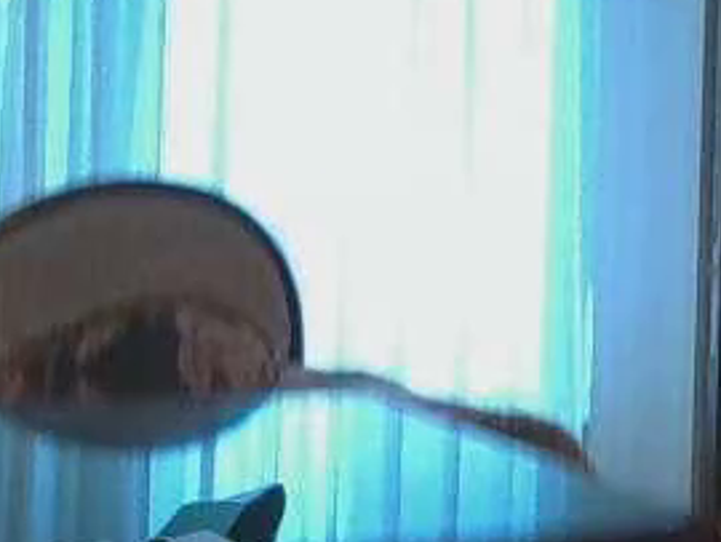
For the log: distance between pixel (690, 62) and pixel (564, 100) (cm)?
91.1 cm.
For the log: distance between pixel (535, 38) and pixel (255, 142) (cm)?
90.9 cm.
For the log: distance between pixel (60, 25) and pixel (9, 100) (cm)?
21.9 cm.
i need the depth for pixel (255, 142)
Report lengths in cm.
274.7 cm.
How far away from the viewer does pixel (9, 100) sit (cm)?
253.7 cm.
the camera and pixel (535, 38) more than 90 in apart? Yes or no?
Yes.
